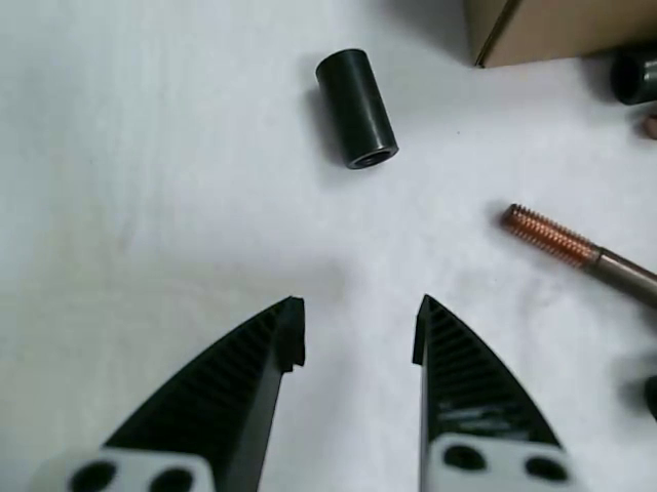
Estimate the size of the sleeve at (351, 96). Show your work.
Physical size ≈ 3.9 cm
Opposite edges: (337, 53), (375, 164)
Size in pixels = √((375 − 337)² + (164 − 53)²) = 117 px
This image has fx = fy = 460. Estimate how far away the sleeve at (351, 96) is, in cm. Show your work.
Depth = focal length × physical size / size in pixels = 460 × 3.9 / 117 = 15.3 cm
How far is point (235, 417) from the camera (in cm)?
8.9
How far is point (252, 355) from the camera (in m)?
0.107
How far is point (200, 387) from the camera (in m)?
0.097
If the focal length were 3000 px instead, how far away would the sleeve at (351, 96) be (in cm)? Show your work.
Depth = focal length × physical size / size in pixels = 3000 × 3.9 / 117 = 100.0 cm
